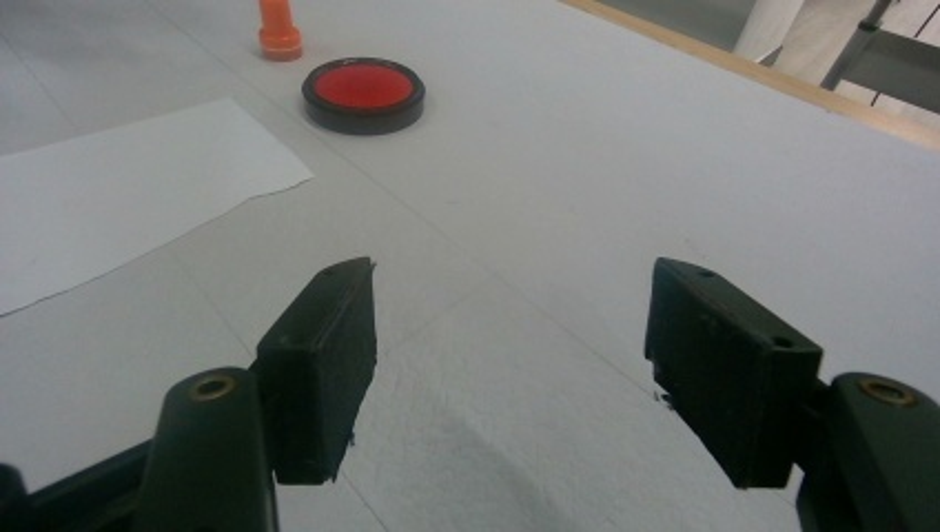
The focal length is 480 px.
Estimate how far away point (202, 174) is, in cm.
22.7
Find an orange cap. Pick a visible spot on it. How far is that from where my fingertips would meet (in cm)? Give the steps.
Where the fingertips would meet: at (507, 293), depth ≈ 11.2 cm
Orange cap: at (278, 36), depth ≈ 30.6 cm
Forward = object depth − fingertip depth = 30.6 − 11.2 = 19.4 cm
Right of the fingertips ≈ -13.1 cm
Down from the fingertips ≈ -15.3 cm
Straight-line distance = √(forward² + right² + down²) = √(19.4² + (-13.1)² + (-15.3)²) = 28.0 cm
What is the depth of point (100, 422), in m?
0.143
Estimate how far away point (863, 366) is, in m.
0.182
